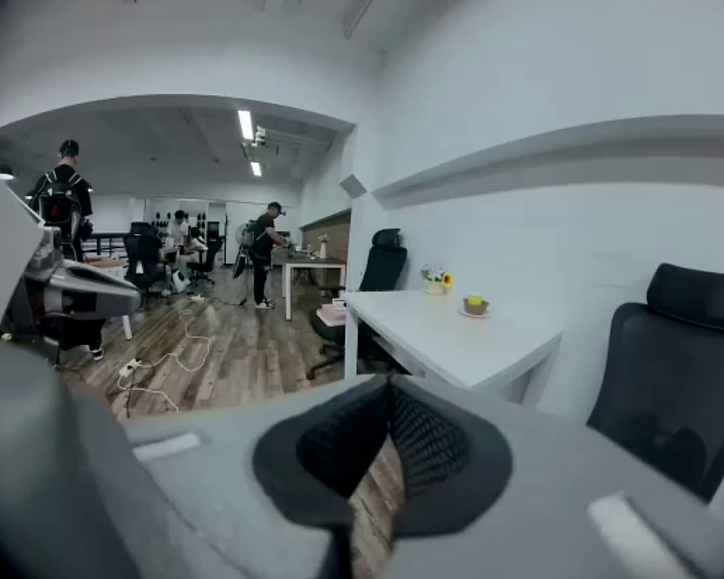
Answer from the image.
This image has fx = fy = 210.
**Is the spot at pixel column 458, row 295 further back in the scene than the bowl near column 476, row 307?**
yes

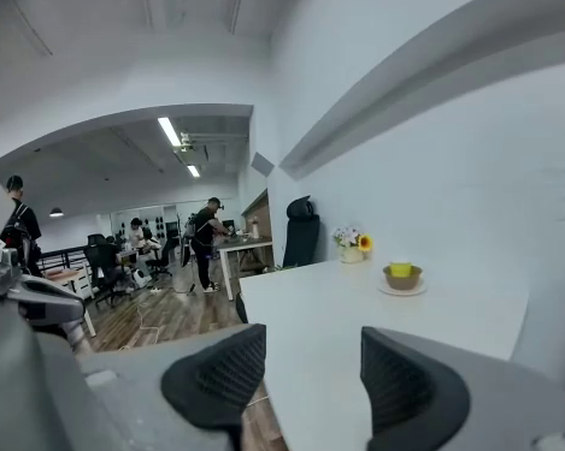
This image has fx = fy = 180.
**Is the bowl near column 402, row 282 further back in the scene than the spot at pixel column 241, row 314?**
no

